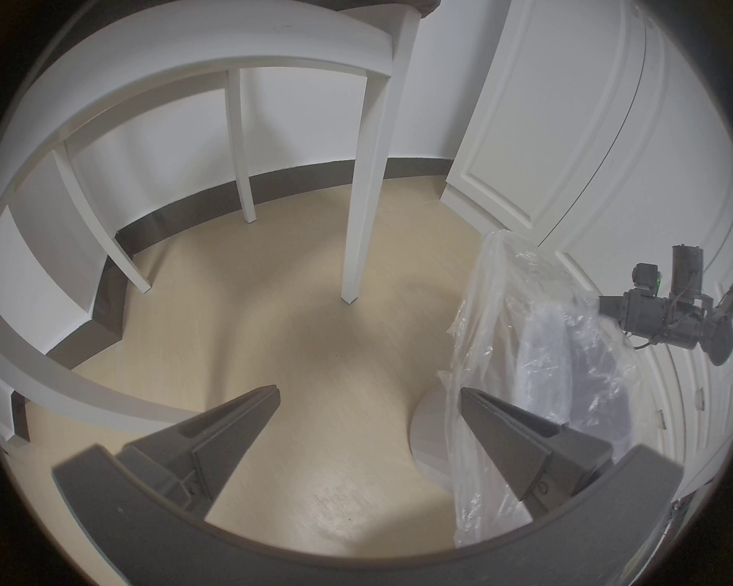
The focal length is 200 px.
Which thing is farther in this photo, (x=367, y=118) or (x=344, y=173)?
(x=344, y=173)

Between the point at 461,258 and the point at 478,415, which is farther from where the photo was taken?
the point at 461,258

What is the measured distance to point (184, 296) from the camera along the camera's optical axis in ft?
1.086

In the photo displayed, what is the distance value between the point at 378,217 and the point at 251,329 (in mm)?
467

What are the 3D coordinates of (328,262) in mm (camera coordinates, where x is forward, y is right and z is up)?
(446, -87, 71)

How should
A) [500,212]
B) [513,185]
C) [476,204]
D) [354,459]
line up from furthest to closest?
[476,204] > [500,212] > [513,185] > [354,459]

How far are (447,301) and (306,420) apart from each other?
0.374 metres

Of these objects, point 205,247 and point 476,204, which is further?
point 476,204

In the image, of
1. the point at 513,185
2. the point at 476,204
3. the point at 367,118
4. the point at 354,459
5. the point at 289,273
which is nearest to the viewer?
the point at 367,118

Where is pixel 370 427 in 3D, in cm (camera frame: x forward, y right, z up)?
(26.9, 0.5, -20.6)

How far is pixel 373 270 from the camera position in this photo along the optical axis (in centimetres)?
45.4

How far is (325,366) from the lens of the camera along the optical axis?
0.314 meters

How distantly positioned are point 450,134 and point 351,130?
1.783ft

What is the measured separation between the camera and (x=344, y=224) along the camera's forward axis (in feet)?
1.758

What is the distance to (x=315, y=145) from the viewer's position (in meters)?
0.505

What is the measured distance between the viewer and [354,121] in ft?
1.647

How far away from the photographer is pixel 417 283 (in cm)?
45.4

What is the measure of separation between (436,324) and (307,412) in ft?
0.969

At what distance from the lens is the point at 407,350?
354 millimetres

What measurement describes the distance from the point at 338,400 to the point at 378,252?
349 millimetres

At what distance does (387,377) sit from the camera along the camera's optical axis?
31.9 cm

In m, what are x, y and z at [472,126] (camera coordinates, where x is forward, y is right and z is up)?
(0.466, 0.343, 0.540)

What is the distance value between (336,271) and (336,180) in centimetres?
41.5
